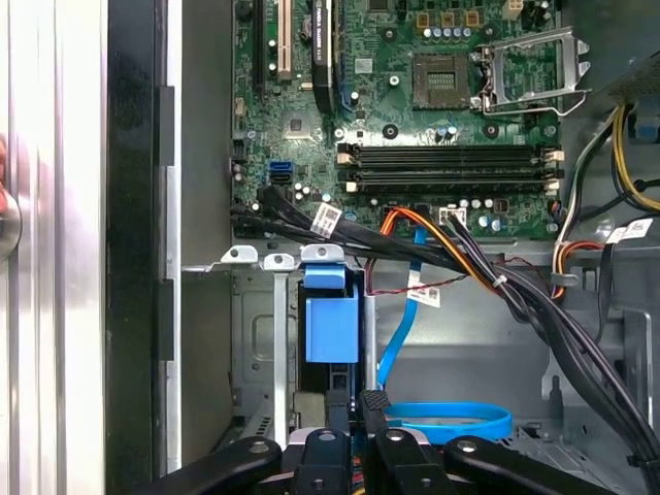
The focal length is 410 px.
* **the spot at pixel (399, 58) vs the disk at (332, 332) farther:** spot at pixel (399, 58)
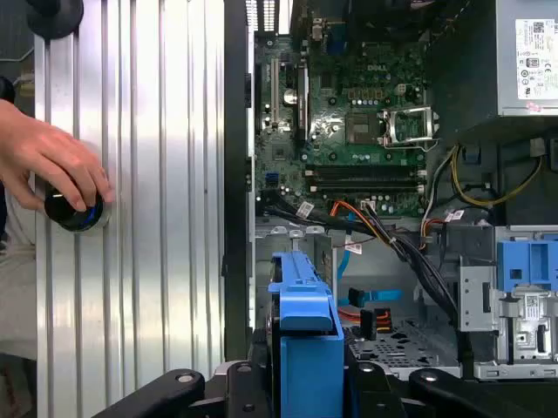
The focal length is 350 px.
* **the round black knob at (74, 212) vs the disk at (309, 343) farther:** round black knob
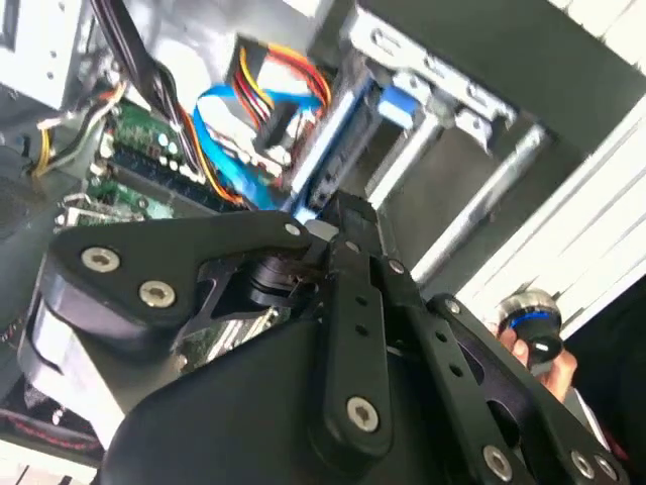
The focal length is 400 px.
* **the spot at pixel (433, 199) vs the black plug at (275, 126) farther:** spot at pixel (433, 199)
